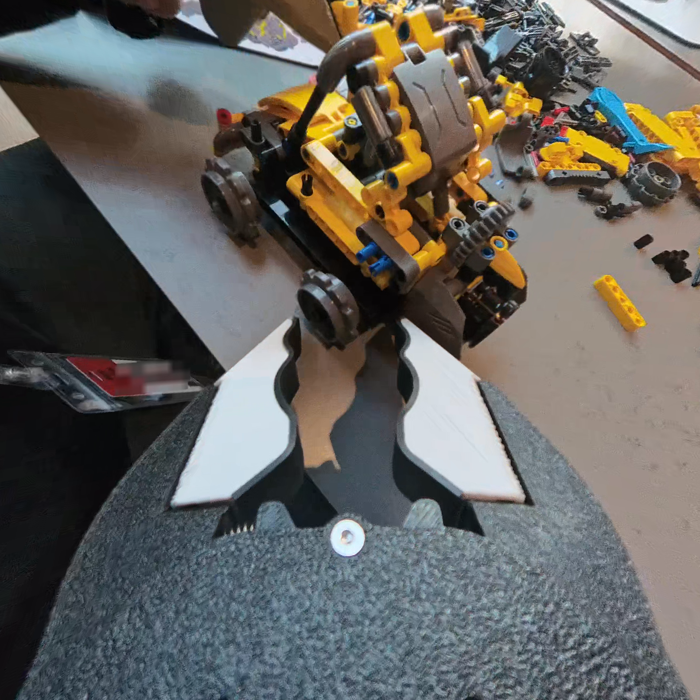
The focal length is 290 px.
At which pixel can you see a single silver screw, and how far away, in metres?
[347,537], 0.055 metres

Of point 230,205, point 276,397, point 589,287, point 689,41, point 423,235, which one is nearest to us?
point 276,397

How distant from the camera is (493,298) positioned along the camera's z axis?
133 mm

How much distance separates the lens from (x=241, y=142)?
0.16 m

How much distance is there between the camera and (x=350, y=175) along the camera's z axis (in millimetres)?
123

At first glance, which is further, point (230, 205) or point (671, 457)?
point (671, 457)

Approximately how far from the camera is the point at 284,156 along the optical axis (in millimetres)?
145

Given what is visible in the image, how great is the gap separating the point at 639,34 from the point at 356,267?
509 mm

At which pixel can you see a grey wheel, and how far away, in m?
(327, 307), 0.127 m

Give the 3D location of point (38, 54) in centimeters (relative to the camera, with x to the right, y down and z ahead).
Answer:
(-20.8, -19.7, 19.6)

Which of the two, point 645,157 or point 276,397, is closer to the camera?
point 276,397

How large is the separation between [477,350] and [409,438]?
11.7 centimetres

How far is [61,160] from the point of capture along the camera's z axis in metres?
0.17

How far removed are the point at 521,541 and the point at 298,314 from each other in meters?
0.14

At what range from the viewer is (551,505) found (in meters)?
0.06

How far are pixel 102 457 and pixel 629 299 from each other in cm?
37.7

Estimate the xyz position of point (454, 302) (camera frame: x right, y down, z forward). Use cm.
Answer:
(4.5, -2.0, 12.5)

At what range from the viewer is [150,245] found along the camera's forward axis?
163mm

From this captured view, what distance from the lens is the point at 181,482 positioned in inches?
2.52
